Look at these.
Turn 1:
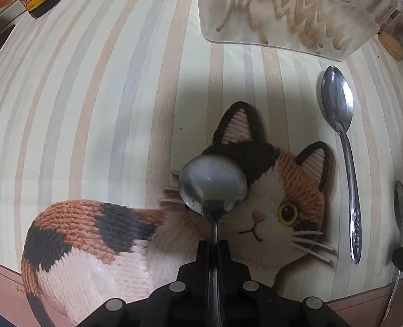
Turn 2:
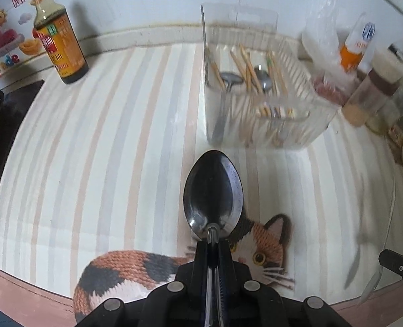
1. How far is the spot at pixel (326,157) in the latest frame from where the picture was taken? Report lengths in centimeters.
29.4 cm
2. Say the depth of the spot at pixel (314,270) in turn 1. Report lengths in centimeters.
11.5 cm
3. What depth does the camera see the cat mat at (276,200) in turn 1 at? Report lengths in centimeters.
12.6 cm
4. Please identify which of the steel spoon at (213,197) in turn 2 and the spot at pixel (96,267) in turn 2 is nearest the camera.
The steel spoon at (213,197) in turn 2
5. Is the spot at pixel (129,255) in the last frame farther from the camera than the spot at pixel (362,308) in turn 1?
Yes
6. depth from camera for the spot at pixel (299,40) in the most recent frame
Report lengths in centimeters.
35.7 cm
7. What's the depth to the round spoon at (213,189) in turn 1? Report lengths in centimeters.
11.7 cm
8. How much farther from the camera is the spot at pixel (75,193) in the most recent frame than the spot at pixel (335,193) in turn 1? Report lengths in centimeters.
12.2 cm
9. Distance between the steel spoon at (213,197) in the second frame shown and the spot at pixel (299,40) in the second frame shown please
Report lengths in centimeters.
43.4 cm
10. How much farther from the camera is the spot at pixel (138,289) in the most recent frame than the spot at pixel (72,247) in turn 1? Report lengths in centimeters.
8.4 cm
